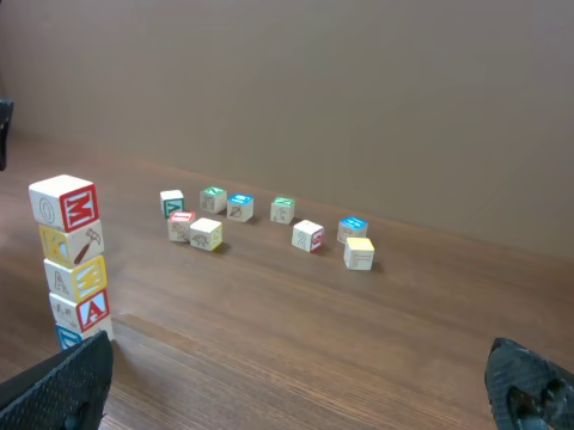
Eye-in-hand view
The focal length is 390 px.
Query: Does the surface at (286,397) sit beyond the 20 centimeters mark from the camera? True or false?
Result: true
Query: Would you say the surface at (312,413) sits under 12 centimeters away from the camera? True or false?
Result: false
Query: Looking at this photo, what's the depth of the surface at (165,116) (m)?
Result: 0.754 meters
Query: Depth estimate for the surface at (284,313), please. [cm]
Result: 40.1 centimeters
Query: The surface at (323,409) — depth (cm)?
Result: 30.0 centimeters
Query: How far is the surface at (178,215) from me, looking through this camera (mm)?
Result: 520 millimeters
